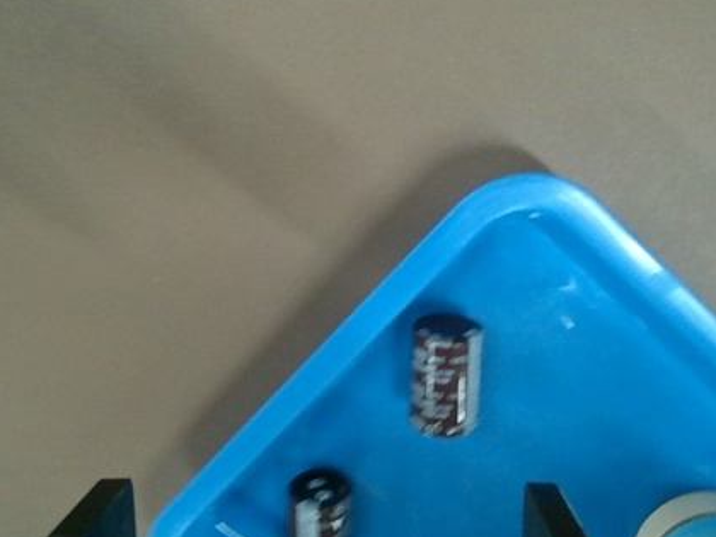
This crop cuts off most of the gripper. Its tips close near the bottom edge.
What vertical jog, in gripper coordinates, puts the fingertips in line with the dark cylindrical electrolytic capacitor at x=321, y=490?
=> Down: 5.2 centimeters
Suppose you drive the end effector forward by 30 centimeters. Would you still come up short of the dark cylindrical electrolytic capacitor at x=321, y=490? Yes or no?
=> No
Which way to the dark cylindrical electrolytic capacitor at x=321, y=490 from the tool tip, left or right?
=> Left
